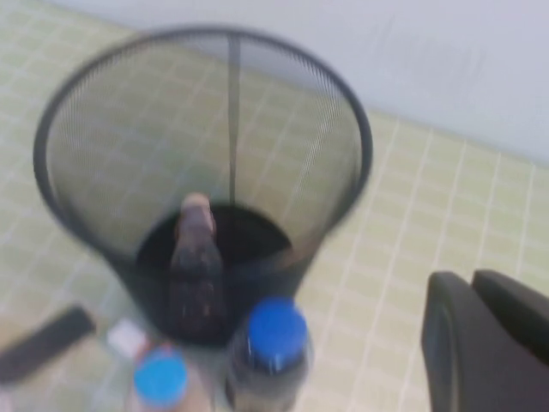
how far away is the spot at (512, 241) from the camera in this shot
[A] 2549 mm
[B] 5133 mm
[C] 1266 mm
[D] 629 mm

D

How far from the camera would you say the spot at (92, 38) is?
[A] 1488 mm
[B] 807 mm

B

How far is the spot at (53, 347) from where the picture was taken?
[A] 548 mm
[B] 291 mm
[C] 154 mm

A

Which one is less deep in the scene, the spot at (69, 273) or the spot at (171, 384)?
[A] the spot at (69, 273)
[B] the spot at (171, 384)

B

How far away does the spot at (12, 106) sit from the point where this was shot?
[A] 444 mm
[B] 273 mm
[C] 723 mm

C

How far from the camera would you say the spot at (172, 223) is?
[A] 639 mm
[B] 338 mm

A

